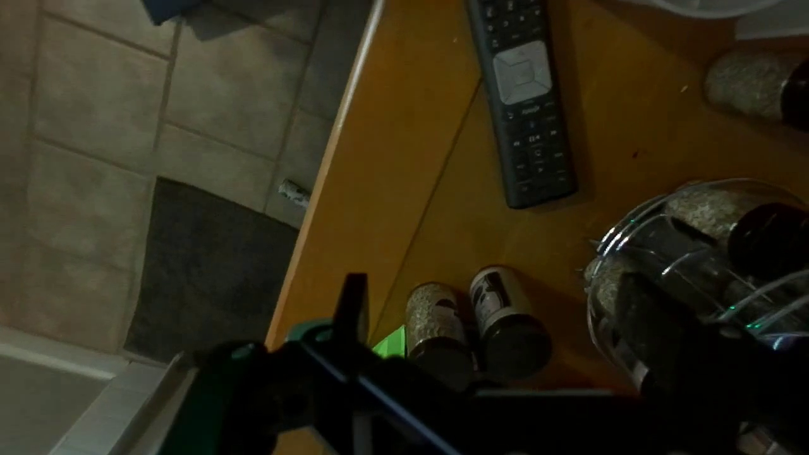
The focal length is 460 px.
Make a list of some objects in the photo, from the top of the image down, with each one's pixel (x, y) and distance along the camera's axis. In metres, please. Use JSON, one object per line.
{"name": "black remote control", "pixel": [512, 39], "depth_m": 0.290}
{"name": "spice jar", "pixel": [771, 86], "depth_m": 0.271}
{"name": "spice jar", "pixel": [763, 233], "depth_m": 0.276}
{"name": "clear plastic container", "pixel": [678, 239], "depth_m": 0.346}
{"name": "dark gray floor mat", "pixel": [215, 268], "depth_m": 1.347}
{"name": "spice jar", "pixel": [437, 342], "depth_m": 0.320}
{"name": "spice jar", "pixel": [514, 344], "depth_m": 0.314}

